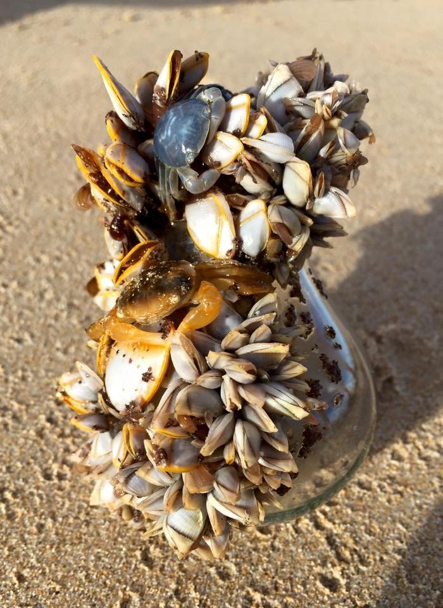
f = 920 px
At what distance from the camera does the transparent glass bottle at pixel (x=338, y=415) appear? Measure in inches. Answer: 14.7 inches from the camera.
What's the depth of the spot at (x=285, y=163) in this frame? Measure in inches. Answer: 12.8 inches or so.
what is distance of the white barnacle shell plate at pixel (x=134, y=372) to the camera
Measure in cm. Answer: 32.8 centimeters.
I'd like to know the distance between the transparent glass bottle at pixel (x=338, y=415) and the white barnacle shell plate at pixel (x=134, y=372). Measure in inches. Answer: About 3.6 inches, straight-line.
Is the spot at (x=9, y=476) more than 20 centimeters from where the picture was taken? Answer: Yes.
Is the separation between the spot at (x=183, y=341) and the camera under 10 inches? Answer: No.
